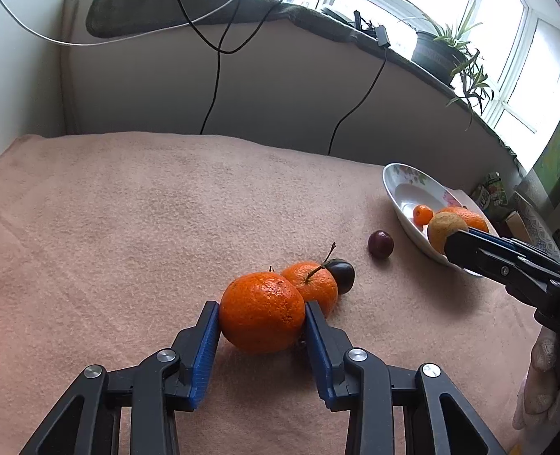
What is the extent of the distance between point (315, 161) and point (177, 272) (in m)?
0.216

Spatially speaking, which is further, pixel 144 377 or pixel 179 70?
pixel 179 70

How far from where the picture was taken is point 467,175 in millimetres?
667

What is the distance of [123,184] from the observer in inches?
7.00

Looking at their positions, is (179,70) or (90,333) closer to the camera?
(90,333)

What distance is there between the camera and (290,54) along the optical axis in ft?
1.085

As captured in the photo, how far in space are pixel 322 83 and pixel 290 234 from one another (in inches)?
12.56

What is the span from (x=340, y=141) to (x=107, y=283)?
46.2cm

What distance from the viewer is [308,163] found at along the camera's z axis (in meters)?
0.288

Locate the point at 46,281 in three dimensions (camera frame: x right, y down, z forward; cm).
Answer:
(-14.3, 3.1, 10.3)

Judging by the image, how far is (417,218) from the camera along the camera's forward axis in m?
0.264

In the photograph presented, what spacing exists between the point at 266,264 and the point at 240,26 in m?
0.344

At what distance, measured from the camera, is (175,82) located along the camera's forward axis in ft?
1.039

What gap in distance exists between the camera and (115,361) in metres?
0.093

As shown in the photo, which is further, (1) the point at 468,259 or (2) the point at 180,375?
(1) the point at 468,259

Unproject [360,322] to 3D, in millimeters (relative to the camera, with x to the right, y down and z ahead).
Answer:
(56, 64, 159)

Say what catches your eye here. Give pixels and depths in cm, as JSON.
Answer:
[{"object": "pink cloth", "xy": [143, 215], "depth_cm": 16.5}, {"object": "round orange tangerine", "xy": [262, 312], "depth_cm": 9.7}]

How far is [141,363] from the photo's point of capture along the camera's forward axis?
65 mm
